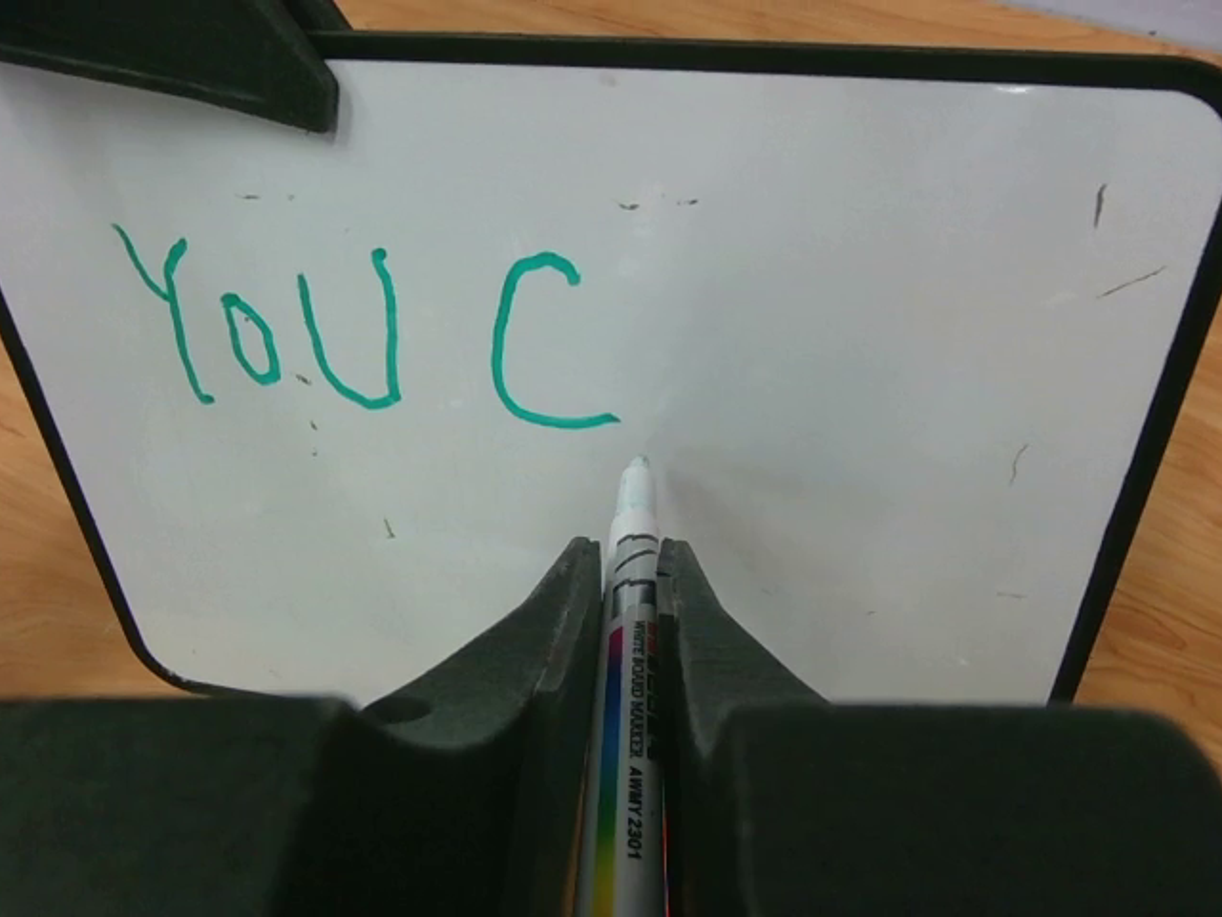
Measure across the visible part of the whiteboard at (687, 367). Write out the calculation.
Actual size ≈ 29.7 cm
Edges: (18, 367), (1190, 367)
Size in pixels = 1190 − 18 = 1172 px
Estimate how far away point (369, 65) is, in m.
0.17
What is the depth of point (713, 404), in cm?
19.5
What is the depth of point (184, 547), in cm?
25.0
